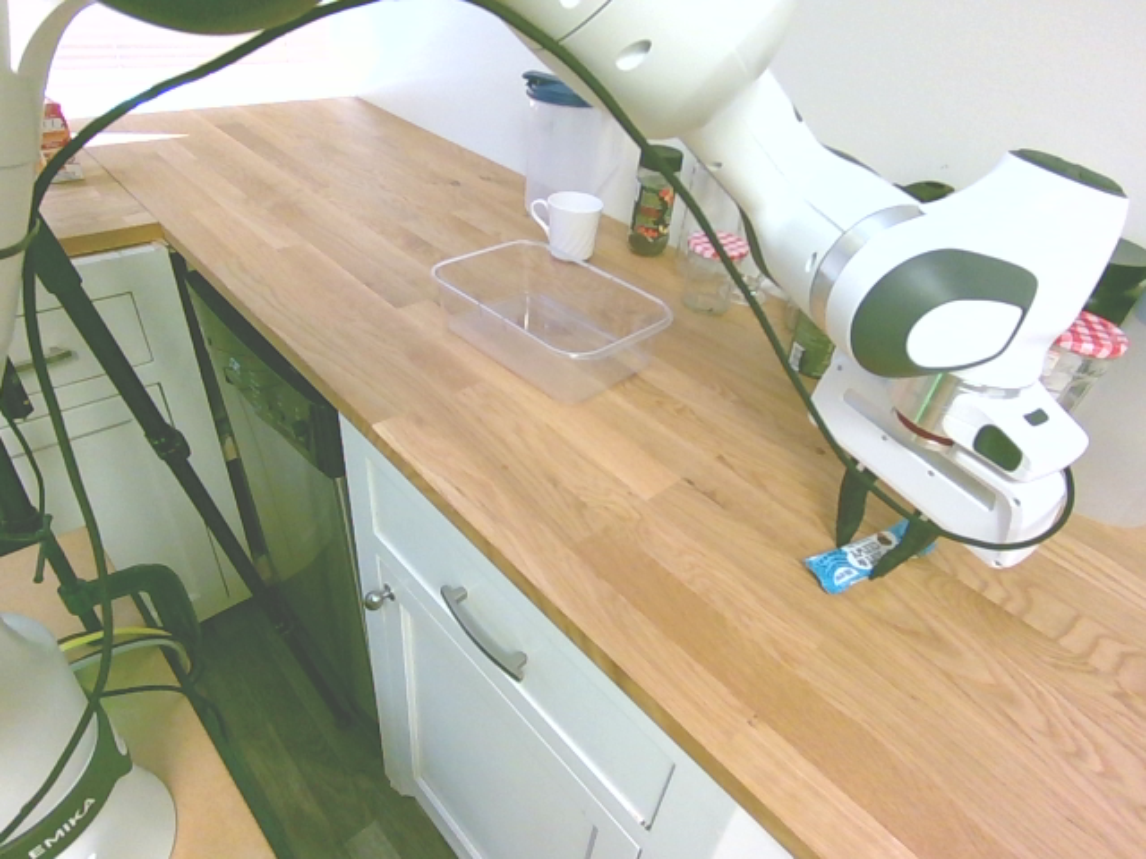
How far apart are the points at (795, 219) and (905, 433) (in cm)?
19.5
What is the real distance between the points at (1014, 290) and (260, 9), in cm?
38.0
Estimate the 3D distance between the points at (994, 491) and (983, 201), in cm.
20.1
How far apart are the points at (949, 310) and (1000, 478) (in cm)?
14.9
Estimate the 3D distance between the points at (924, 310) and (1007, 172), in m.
0.100
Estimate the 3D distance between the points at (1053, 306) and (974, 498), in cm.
14.4
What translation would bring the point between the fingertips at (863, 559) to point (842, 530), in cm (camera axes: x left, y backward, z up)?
1.9, 0.0, 2.5
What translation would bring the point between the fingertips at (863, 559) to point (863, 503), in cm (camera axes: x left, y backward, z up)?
0.7, 1.7, 5.1
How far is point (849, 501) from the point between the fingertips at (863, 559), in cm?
5.8
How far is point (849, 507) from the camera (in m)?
0.604
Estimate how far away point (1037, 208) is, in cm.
38.1
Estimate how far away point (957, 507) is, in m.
0.504
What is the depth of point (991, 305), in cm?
37.9
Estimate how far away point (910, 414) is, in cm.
48.9
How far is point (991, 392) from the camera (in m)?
0.451
